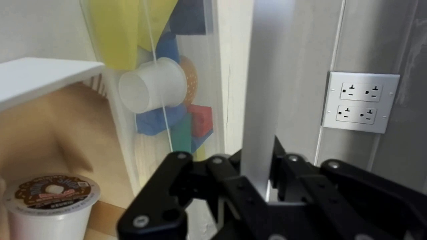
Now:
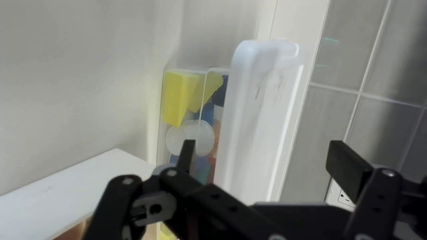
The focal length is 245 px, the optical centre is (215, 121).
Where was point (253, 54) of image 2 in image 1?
out of view
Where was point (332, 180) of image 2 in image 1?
[327, 98]
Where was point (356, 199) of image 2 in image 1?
on the gripper
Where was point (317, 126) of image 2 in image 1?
[302, 40]
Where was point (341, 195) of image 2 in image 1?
[339, 112]
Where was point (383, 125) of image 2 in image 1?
[377, 20]
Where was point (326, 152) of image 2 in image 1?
[316, 69]
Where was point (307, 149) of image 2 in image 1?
[294, 71]
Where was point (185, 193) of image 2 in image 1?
on the gripper
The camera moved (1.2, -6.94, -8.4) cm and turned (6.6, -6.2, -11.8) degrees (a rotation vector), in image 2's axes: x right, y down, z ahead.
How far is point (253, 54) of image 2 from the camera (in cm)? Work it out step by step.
Match in image 1: out of view, so can't triangulate
Depth ≈ 19.8 cm
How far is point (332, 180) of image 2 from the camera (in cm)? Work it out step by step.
Match in image 1: (327, 98)
Lens distortion: small
With the camera's turn undone = (327, 98) rotated by (-6.6, 6.2, 11.8) degrees = (360, 153)
Disparity in x = 360 − 332 = 28 px
Pixels from centre = 360 − 215 = 145 px
Depth = (focal length × move right − pixels from centre × move ahead) / disparity = (245 × 1.2 − 145 × (-8.4)) / 28 = (294 − (-1218)) / 28 = 1512 / 28 = 54.0 cm
